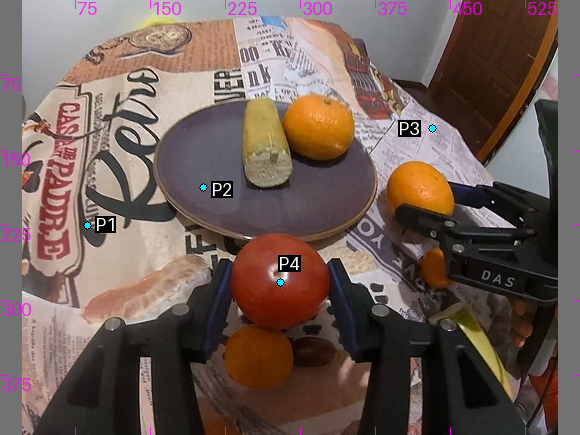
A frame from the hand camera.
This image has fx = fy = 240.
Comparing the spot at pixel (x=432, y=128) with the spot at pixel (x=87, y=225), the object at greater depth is the spot at pixel (x=432, y=128).
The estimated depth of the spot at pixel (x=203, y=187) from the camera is 7 inches.
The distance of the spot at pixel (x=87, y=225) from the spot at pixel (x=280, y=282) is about 7 inches.
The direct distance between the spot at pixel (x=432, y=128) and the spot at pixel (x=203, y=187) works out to 13 inches.
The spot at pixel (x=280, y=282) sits 4 inches from the camera.
